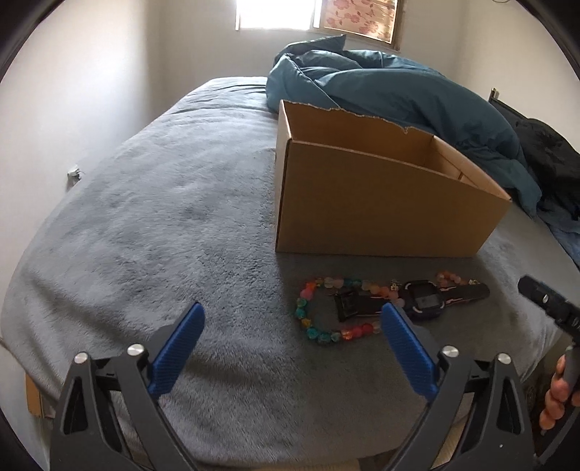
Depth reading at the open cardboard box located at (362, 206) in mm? 178
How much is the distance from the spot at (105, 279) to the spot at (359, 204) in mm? 246
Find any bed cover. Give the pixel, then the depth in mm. (163, 225), 220 mm
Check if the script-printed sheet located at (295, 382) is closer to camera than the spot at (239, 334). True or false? Not in this picture
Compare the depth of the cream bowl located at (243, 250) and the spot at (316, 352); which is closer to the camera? Can't see any cream bowl
